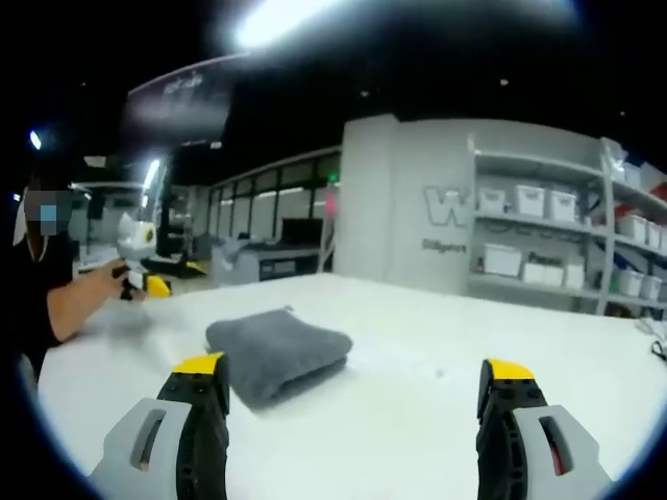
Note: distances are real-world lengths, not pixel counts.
Q: Now find how far the spot at pixel (437, 201) is from the spot at pixel (523, 297). Answer in a sentence.
A: The estimated distance from the spot at pixel (437, 201) to the spot at pixel (523, 297) is 158 cm.
Q: From where this photo was taken, how far away is the spot at pixel (301, 195)? Answer in a sentence.
A: From where the picture was taken, the spot at pixel (301, 195) is about 396 cm away.
Q: How much is the distance from the spot at pixel (409, 141) to the spot at pixel (236, 414)? Answer in a sentence.
A: The spot at pixel (409, 141) and the spot at pixel (236, 414) sit about 298 cm from each other.
Q: Depth reading at the spot at pixel (523, 297)? Answer in a sentence.
A: From where the picture was taken, the spot at pixel (523, 297) is about 196 cm away.
Q: Find the distance between the spot at pixel (409, 141) and the camera. Answer in a sentence.
A: Along the camera's viewing axis, the spot at pixel (409, 141) is 247 cm out.
